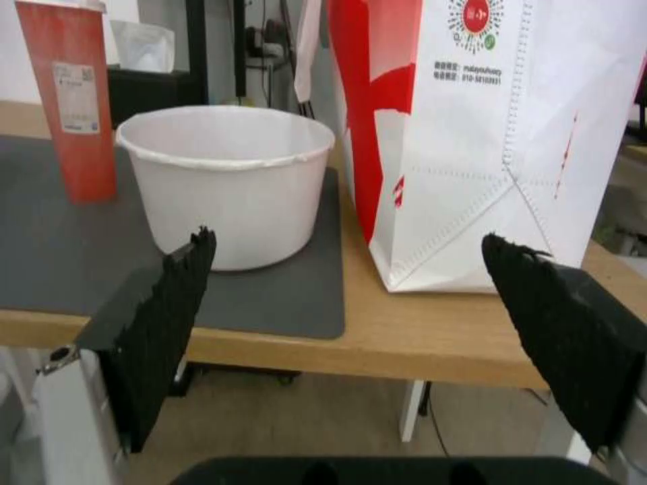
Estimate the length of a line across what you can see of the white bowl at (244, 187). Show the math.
Physical span: about 18.1 cm
Endpoints: (139, 187), (321, 187)
Span in the image = 321 - 139 = 182 px
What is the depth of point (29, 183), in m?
0.465
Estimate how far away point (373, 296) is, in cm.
33.6
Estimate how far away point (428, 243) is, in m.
0.319
